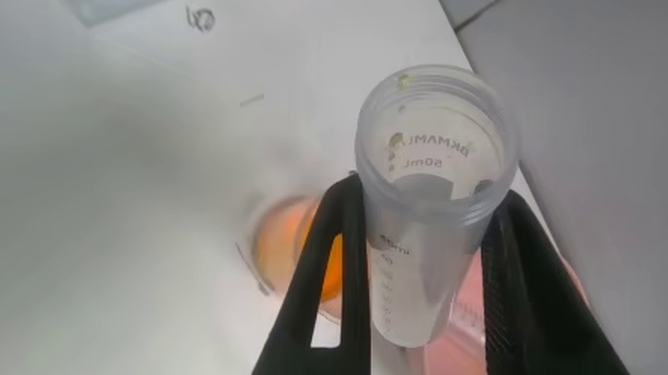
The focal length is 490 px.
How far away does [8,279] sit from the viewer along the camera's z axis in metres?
0.291

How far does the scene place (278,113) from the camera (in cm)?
36.0

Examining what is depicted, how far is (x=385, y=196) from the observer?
0.336ft

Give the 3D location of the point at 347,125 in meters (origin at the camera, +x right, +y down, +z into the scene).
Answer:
(0.011, -0.047, 0.378)

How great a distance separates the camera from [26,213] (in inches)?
11.78

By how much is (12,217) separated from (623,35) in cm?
38.4

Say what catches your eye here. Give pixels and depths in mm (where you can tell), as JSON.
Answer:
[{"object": "tube", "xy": [433, 137], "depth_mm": 118}, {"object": "beaker", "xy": [291, 243]}]

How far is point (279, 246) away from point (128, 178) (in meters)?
0.104

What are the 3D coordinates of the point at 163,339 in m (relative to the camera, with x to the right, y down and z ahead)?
(-0.107, 0.096, 0.314)

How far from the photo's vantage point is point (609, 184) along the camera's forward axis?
1.180 feet

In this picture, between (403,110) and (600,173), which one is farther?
(600,173)

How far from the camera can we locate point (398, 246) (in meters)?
0.115

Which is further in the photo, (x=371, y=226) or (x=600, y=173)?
(x=600, y=173)

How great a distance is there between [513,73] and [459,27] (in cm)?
6.5

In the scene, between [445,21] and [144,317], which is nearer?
[144,317]

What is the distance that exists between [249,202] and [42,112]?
13.2cm

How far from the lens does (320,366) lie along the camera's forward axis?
0.079 m

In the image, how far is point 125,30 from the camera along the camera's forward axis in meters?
0.332
